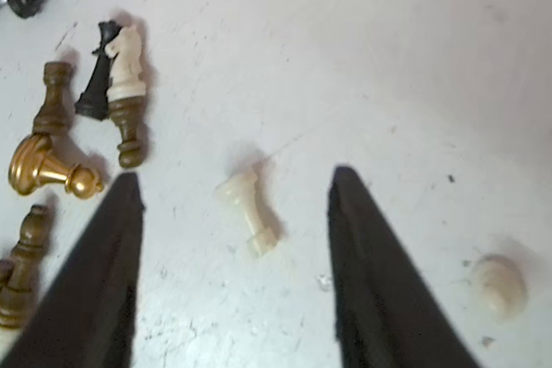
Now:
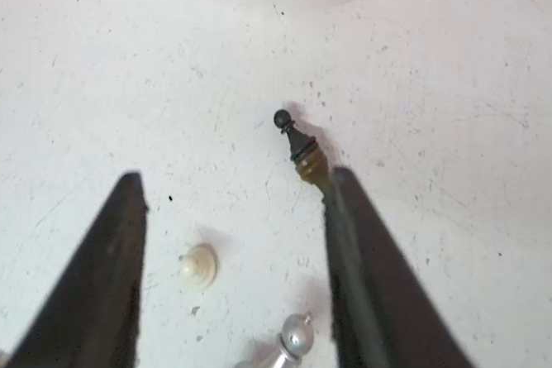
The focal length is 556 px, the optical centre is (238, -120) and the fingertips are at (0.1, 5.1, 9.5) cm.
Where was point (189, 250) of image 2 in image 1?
[480, 258]
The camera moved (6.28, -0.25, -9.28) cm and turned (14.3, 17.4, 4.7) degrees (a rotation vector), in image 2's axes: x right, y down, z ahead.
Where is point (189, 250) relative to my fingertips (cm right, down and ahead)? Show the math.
Same point in image 1: (480, 258)
Lens distortion: small
Corrected for the turn = (480, 258) rotated by (-14.3, -17.4, -4.7) degrees = (367, 432)
Shift in y = 432 − 250 = 182 px
Pixels from centre = 432 − (-120) = 552 px
Depth = (focal length × move down − pixels from centre × move ahead) ÷ shift = (556 × (-0.25) − 552 × (-9.28)) ÷ 182 = (-139 − (-5122.56)) ÷ 182 = 4983.56 ÷ 182 = 27.4 cm
Right of the camera ≈ -2.4 cm
Down from the camera ≈ 17.0 cm
Offset = (right, down, depth) − fingertips = (-2.4, 17.0, 27.4) − (0.1, 5.1, 9.5) = (-2.5, 11.9, 17.9) cm
Between the fingers? no
